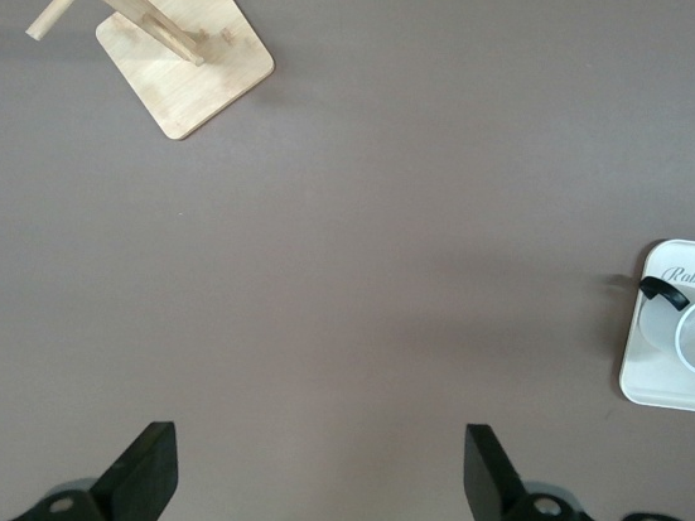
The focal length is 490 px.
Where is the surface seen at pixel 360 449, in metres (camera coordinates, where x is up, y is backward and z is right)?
(-0.259, -0.665, 0.017)

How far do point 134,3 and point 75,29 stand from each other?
0.265m

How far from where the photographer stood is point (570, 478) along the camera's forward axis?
66.4cm

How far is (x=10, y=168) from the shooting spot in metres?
0.621

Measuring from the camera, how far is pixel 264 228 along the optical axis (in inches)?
24.58

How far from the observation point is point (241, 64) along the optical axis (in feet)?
1.926

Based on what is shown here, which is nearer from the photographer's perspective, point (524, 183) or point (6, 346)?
point (524, 183)

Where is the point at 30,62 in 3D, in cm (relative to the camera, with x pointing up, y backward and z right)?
(24.4, -60.2, -39.0)

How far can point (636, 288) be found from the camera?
62.5 centimetres

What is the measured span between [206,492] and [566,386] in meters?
0.517

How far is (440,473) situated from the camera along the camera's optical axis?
0.667 m

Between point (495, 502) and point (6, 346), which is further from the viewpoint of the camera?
point (6, 346)

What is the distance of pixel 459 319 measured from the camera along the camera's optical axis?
2.085 feet

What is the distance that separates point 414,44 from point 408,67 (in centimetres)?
2.7

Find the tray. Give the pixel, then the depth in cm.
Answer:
[650, 381], 63.5 cm

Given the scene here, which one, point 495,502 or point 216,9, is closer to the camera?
point 495,502

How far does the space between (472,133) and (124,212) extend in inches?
17.72

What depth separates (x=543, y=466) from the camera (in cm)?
66.2
